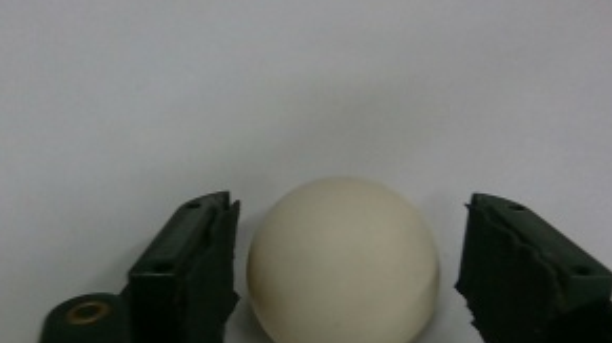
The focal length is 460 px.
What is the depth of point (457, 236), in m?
0.12
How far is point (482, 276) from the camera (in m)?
0.09
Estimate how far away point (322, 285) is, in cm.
8.0
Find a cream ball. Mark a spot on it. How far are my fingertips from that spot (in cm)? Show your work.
Where the fingertips would meet: pixel (348, 239), depth ≈ 11.2 cm
Cream ball: pixel (341, 276), depth ≈ 8.0 cm
Forward = object depth - fingertip depth = 8.0 - 11.2 = -3.2 cm
Right of the fingertips ≈ -0.4 cm
Down from the fingertips ≈ 0.5 cm
Distance = √(forward² + right² + down²) = √((-3.2)² + (-0.4)² + 0.5²) = 3.3 cm
